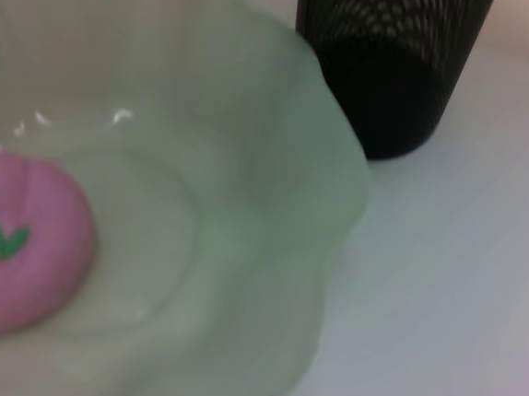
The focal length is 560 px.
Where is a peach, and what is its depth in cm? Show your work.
Location: (34, 252)
Edge pixels: (44, 161), (44, 317)
Size in the image = 317 − 161 = 156 px
Actual size ≈ 6.5 cm
Distance = focal length × actual size ÷ size in the image = 560 × 6.5 ÷ 156 = 23.3 cm
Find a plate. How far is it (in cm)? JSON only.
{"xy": [270, 267], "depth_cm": 24.4}
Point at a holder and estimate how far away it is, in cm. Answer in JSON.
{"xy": [389, 64], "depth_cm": 22.7}
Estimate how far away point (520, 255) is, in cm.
26.0
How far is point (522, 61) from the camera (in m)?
0.33
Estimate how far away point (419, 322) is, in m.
0.24
